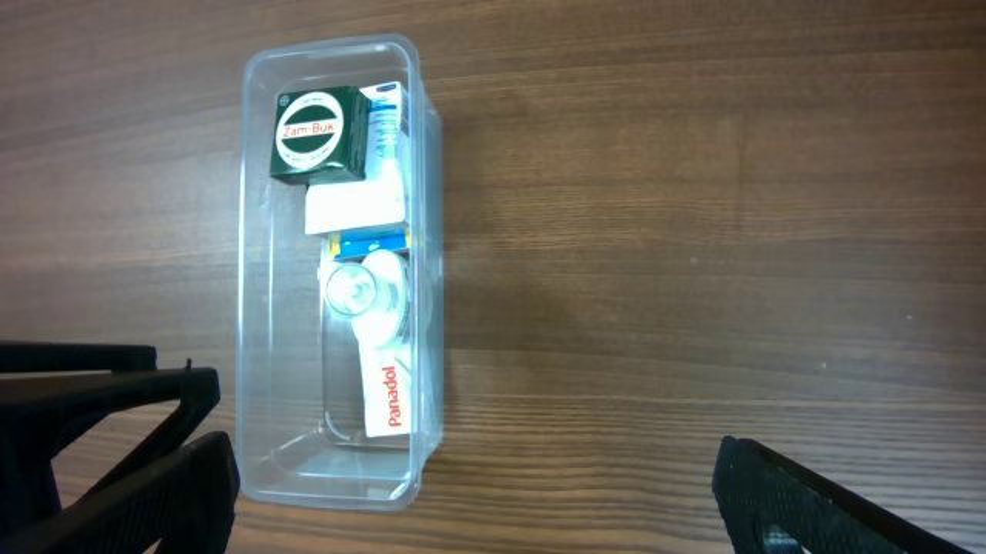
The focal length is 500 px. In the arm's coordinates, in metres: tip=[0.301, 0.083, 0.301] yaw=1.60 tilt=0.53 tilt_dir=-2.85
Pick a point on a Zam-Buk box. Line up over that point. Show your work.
Zam-Buk box: pixel (316, 136)
Where the gripper would land: (550, 350)
Offset right in the picture ≈ -0.155 m
Offset up in the picture ≈ 0.151 m
Picture right, in the arm's axes = (cos(yaw), sin(yaw)) = (cos(1.60), sin(1.60)) = (-0.029, 1.000)
Picture up, in the arm's axes = (-sin(yaw), cos(yaw)) = (-1.000, -0.029)
Move = offset right × picture right + offset up × picture up = -0.155 × (-0.029, 1.000) + 0.151 × (-1.000, -0.029) = (-0.147, -0.159) m
Target = tip + move = (0.301, 0.083) + (-0.147, -0.159) = (0.154, -0.076) m
Length of the move = √((-0.147)² + (-0.159)²) = 0.217 m
Lined up to begin with (within 0.02 m)? 0.217 ≥ 0.02, so no
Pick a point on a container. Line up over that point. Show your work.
Container: pixel (295, 354)
Where the gripper would land: (550, 350)
Offset right in the picture ≈ -0.225 m
Offset up in the picture ≈ -0.007 m
Picture right, in the arm's axes = (cos(yaw), sin(yaw)) = (cos(1.60), sin(1.60)) = (-0.029, 1.000)
Picture up, in the arm's axes = (-sin(yaw), cos(yaw)) = (-1.000, -0.029)
Move = offset right × picture right + offset up × picture up = -0.225 × (-0.029, 1.000) + (-0.007) × (-1.000, -0.029) = (0.014, -0.225) m
Target = tip + move = (0.301, 0.083) + (0.014, -0.225) = (0.315, -0.142) m
Length of the move = √(0.014² + (-0.225)²) = 0.225 m
Lined up to begin with (within 0.02 m)? 0.225 ≥ 0.02, so no
